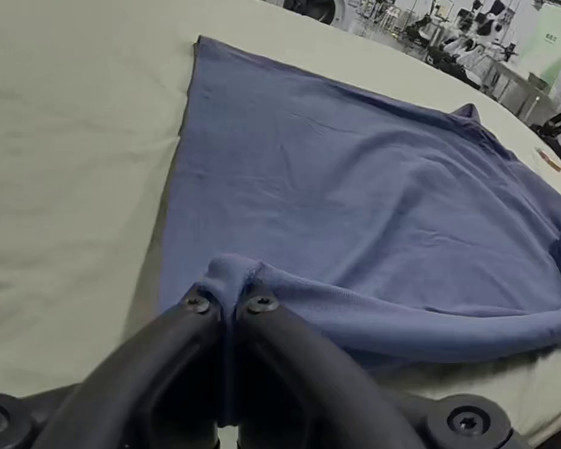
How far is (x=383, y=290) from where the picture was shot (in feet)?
0.779

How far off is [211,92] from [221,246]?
0.632 feet

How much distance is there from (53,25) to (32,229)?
32.8cm

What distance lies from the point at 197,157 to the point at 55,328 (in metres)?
0.163

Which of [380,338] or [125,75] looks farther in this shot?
[125,75]

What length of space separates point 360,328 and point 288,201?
133mm

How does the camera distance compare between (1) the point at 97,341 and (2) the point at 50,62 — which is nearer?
(1) the point at 97,341

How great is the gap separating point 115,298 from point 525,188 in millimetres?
615

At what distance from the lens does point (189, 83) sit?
0.326 metres

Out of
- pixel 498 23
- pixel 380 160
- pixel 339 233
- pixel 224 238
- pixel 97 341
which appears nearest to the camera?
pixel 97 341

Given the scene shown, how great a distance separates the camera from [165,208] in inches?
8.28

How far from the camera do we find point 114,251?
17.5 centimetres

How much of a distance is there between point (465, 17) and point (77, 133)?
676.9cm

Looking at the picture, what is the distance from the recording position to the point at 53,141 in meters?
0.198

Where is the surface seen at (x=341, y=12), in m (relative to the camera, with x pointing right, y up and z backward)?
(0.445, 1.337, -1.906)

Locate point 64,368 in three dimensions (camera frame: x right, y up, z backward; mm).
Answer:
(-90, -70, -125)

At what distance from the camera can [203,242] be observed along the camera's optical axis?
0.207 m

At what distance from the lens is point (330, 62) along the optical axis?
2.012ft

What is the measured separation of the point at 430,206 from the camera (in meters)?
0.340

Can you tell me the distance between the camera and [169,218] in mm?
207

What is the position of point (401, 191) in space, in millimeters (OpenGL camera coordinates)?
(122, 29, -333)

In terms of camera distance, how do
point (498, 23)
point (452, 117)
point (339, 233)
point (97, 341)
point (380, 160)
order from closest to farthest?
point (97, 341), point (339, 233), point (380, 160), point (452, 117), point (498, 23)

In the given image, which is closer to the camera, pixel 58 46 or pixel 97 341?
pixel 97 341
